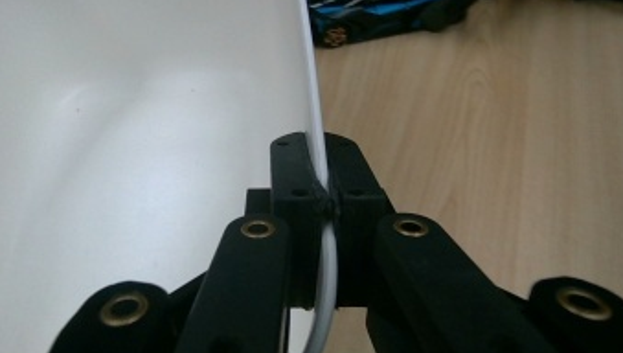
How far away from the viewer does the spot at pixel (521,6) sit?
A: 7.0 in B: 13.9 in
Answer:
B
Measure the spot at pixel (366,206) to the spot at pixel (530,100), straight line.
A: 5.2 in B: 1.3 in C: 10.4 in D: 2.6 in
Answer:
C
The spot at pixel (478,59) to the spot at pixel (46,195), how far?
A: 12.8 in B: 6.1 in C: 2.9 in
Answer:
A
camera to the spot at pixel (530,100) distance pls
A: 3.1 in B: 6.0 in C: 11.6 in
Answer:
C
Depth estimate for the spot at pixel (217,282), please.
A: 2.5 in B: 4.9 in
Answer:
A
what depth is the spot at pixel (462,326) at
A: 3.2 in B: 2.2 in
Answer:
B
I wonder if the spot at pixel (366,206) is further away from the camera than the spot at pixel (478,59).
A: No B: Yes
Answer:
A
